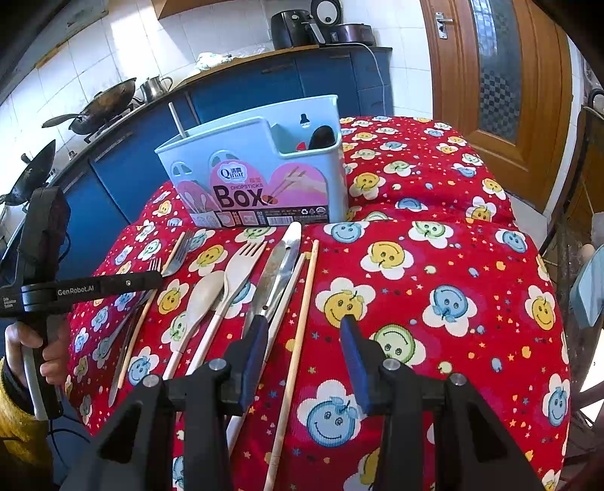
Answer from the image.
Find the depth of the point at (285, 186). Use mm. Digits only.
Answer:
193
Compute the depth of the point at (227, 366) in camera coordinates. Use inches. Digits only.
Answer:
3
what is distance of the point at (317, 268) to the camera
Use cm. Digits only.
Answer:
18
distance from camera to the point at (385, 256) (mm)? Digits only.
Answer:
169
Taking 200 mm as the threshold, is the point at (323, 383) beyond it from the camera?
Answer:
no
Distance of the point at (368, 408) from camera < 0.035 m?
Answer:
no
